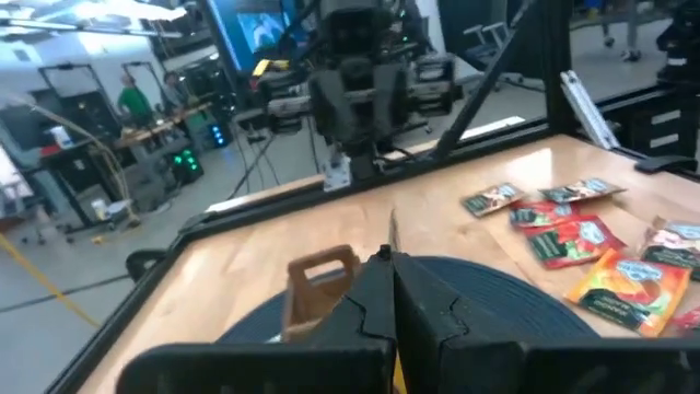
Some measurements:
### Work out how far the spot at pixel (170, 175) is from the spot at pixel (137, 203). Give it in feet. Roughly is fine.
2 feet

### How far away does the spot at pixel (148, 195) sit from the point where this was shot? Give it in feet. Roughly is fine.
13 feet

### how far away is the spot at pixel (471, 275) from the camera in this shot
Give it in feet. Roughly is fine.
1 foot

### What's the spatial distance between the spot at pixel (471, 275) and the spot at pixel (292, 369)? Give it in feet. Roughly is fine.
1 foot

